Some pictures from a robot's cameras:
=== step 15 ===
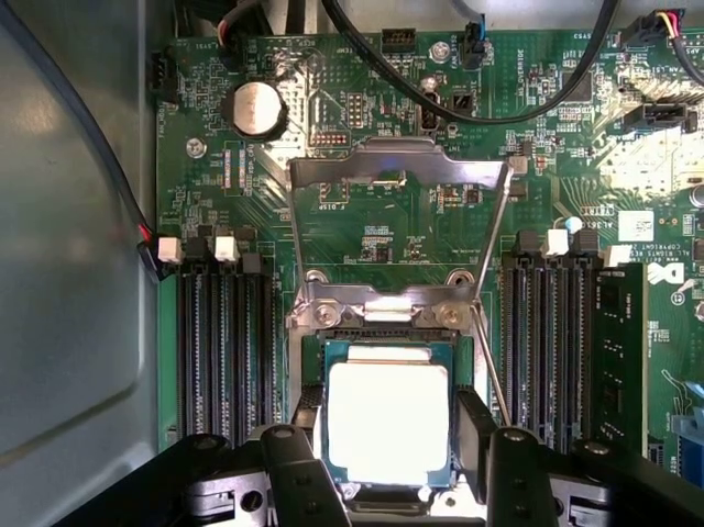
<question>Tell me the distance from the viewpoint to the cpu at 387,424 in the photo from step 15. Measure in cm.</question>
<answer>Roughly 14.5 centimetres</answer>
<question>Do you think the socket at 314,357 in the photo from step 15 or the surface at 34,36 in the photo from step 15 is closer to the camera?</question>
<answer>The surface at 34,36 in the photo from step 15</answer>
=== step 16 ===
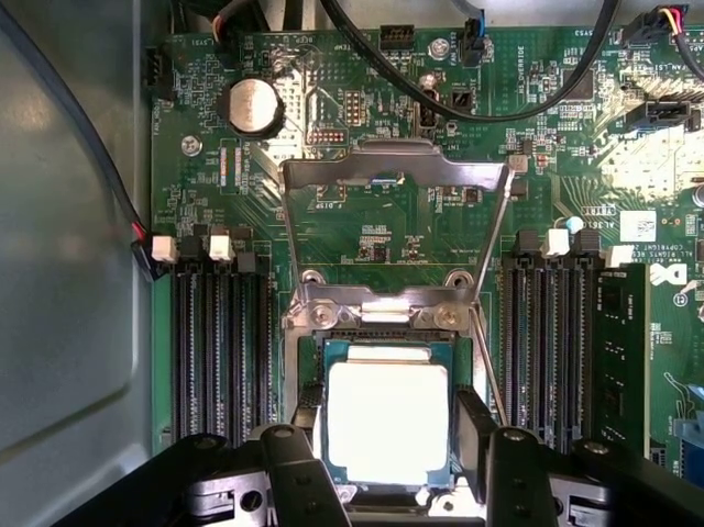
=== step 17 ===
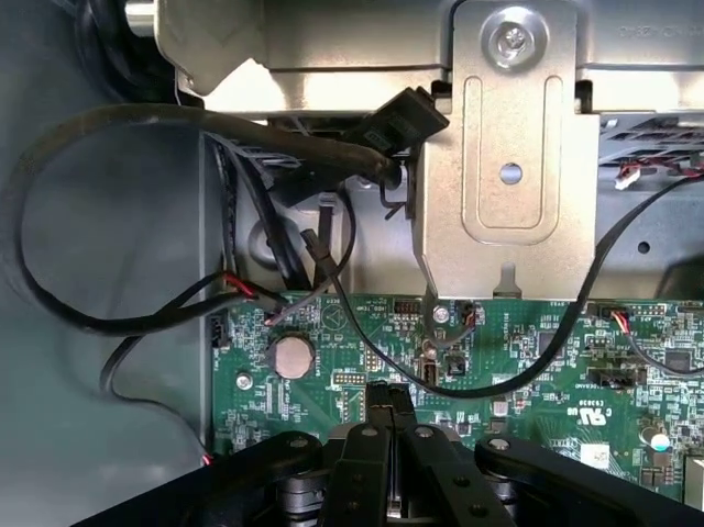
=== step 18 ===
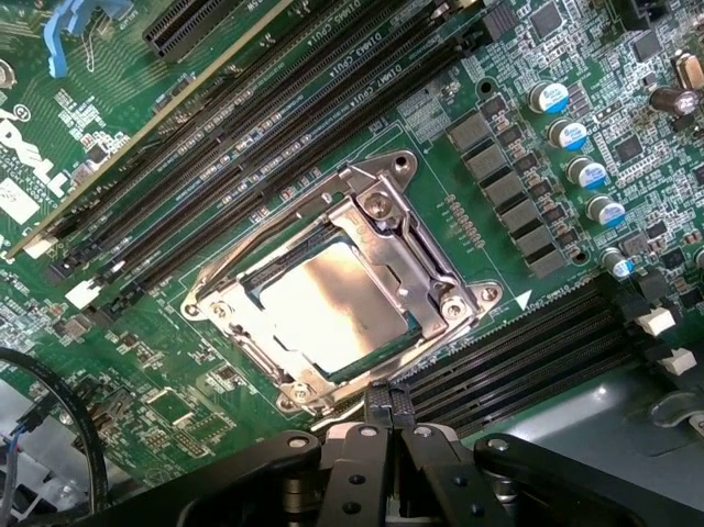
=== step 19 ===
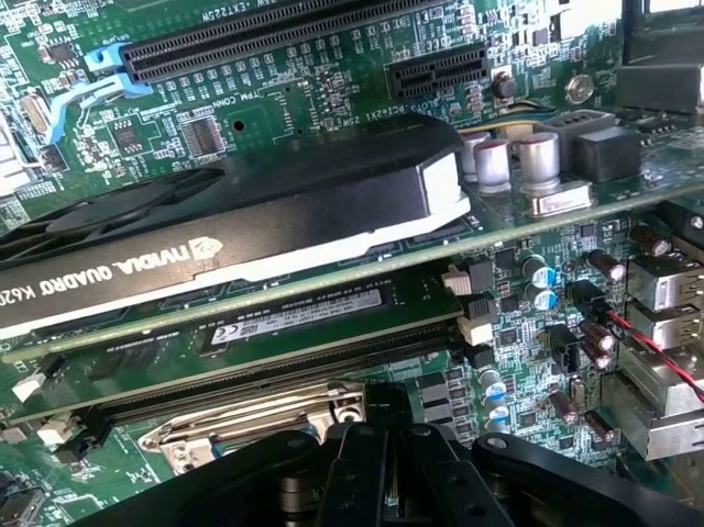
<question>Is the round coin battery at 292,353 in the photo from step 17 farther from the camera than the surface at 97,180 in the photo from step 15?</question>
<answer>Yes</answer>
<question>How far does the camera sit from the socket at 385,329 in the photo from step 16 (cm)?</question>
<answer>Roughly 15.9 centimetres</answer>
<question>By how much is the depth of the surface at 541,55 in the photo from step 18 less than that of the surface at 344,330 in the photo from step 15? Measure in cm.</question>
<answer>4.4 centimetres</answer>
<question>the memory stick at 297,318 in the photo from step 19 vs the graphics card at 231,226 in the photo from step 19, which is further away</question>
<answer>The memory stick</answer>
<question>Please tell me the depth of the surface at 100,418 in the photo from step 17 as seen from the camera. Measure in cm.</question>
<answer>Roughly 13.1 centimetres</answer>
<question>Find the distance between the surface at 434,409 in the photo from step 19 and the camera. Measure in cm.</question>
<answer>Roughly 16.7 centimetres</answer>
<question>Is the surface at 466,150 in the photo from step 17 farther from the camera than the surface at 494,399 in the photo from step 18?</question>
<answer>No</answer>
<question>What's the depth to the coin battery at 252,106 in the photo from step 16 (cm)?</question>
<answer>Roughly 16.2 centimetres</answer>
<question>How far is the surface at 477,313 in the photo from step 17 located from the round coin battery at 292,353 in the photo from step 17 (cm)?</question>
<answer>Roughly 9.0 centimetres</answer>
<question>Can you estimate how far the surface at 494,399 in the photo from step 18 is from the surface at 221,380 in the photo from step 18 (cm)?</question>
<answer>Roughly 11.1 centimetres</answer>
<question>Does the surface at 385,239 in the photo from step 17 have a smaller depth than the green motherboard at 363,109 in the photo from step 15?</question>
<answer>No</answer>
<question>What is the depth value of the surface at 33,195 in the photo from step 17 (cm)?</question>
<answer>Roughly 10.6 centimetres</answer>
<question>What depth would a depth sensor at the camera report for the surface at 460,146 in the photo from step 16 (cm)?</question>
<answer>Roughly 16.3 centimetres</answer>
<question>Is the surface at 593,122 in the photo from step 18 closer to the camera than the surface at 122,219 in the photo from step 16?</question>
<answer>Yes</answer>
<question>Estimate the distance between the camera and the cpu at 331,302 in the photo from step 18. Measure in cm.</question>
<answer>Roughly 15.0 centimetres</answer>
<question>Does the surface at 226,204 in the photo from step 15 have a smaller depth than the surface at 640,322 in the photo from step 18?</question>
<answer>No</answer>
